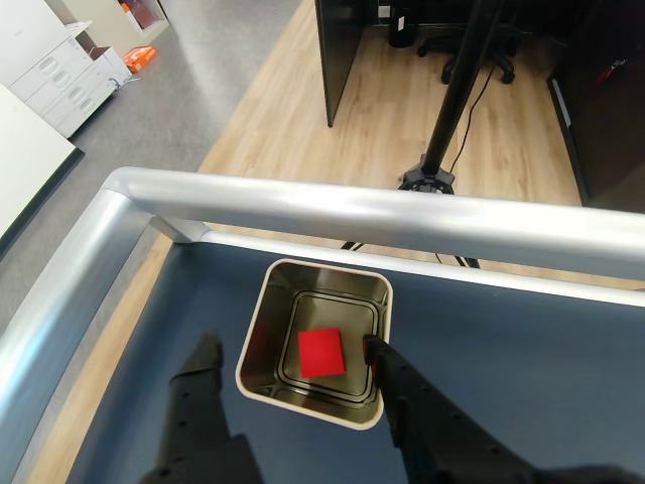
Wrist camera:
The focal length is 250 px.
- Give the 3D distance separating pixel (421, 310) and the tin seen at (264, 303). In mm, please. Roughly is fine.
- I get 122 mm.
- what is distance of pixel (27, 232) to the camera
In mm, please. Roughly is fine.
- 1152 mm or so.
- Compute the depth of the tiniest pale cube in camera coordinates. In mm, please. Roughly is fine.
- This photo doesn't show any tiniest pale cube.
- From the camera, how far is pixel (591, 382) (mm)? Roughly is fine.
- 170 mm.
